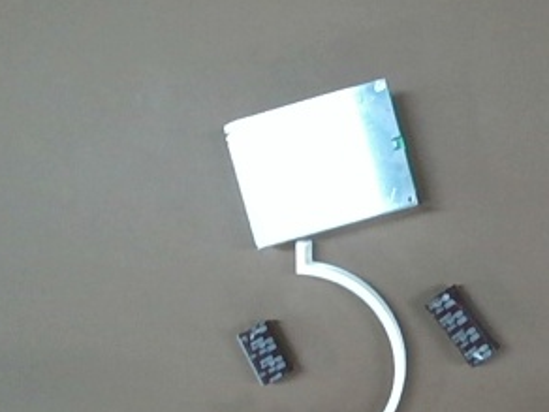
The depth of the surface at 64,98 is 66 centimeters.
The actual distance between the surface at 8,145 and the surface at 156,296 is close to 18 centimeters.
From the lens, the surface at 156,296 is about 63 centimeters away.
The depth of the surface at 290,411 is 60 centimeters.
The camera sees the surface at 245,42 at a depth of 62 centimeters.
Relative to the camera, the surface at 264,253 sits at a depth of 61 centimeters.
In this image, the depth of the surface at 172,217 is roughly 63 centimeters.
